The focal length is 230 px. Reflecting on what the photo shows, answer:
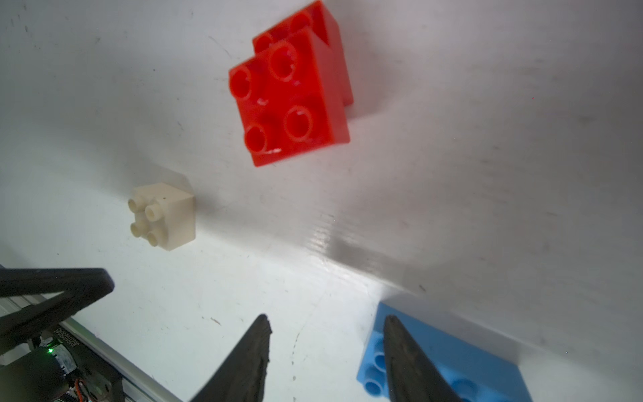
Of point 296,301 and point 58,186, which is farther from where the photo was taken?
point 58,186

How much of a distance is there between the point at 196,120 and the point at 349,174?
0.09 m

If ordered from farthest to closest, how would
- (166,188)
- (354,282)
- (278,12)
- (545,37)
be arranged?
1. (166,188)
2. (354,282)
3. (278,12)
4. (545,37)

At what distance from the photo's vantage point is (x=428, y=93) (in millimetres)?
87

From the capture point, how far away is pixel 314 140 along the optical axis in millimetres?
73

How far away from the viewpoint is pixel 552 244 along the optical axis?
0.09 meters

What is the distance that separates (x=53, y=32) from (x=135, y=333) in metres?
0.24

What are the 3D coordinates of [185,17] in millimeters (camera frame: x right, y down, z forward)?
(-69, -87, 115)

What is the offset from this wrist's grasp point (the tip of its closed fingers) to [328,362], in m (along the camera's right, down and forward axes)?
(0.004, 0.045, 0.047)

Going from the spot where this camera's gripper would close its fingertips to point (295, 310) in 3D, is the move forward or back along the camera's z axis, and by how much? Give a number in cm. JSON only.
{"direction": "forward", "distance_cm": 4.6}

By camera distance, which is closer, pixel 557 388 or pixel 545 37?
pixel 545 37

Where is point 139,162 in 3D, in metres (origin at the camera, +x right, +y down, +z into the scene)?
(-0.125, -0.024, 0.155)

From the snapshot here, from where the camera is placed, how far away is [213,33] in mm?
112

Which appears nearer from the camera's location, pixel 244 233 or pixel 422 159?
pixel 422 159

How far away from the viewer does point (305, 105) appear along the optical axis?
7.2 centimetres

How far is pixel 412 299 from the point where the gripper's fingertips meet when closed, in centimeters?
4.9

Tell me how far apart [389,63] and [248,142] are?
2.45 inches

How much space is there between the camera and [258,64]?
0.07 metres

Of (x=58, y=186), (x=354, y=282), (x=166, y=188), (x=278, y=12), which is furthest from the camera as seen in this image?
(x=58, y=186)

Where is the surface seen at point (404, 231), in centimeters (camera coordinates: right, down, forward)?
(3.9, 1.4, 10.5)

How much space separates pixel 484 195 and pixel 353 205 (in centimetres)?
5.3

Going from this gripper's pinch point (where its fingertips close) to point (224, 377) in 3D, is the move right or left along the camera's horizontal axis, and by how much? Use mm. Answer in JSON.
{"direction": "left", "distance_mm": 28}

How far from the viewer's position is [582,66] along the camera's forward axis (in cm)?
7.2

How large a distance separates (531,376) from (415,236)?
0.259 feet

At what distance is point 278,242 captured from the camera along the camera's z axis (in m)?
0.13

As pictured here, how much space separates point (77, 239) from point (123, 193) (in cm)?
9.5

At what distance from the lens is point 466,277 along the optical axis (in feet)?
0.33
